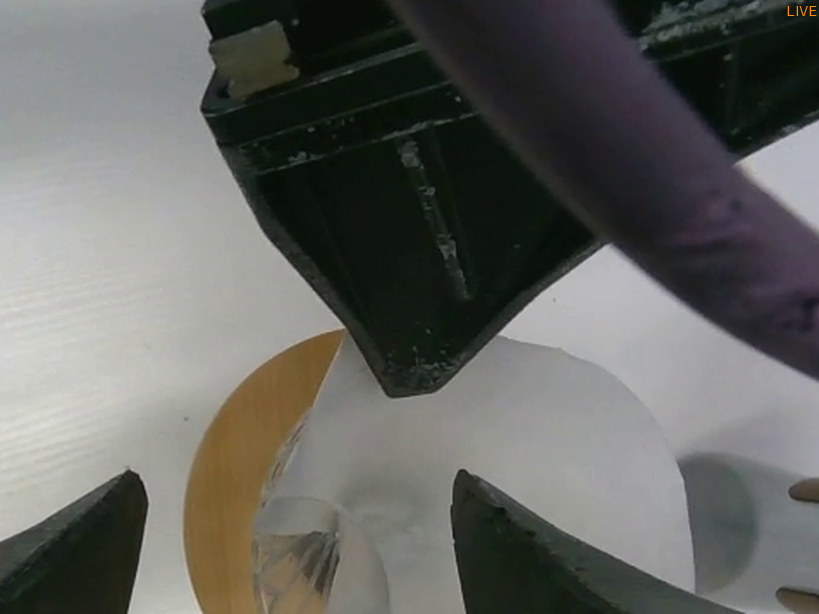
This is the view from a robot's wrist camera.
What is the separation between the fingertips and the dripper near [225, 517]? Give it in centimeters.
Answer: 5.3 cm
